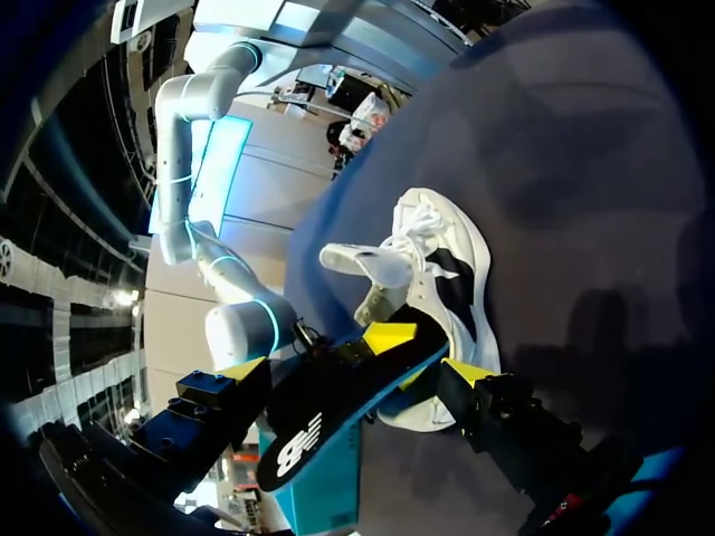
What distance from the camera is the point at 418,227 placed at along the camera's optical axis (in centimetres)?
23.3

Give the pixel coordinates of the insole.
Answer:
(323, 407)

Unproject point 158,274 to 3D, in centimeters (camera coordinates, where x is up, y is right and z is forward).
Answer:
(-0.5, -181.5, 161.5)

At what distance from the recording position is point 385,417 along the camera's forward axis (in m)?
0.17

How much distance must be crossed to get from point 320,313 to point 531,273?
0.53 metres

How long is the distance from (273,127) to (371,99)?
4.101 feet

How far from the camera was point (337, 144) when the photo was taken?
2.50m

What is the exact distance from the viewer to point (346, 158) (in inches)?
97.33

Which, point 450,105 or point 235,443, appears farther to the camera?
point 450,105

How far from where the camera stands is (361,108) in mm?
2037

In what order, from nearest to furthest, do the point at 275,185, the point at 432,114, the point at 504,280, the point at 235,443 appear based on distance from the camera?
1. the point at 235,443
2. the point at 504,280
3. the point at 432,114
4. the point at 275,185

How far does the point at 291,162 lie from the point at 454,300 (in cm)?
269.7

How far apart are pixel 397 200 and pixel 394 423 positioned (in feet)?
1.17

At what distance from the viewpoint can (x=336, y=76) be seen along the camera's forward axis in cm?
198.2

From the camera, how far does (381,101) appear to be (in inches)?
76.18

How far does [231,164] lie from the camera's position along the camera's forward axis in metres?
1.53

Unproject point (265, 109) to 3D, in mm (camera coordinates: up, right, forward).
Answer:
(2097, -1153, 2333)

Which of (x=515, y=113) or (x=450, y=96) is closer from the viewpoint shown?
(x=515, y=113)
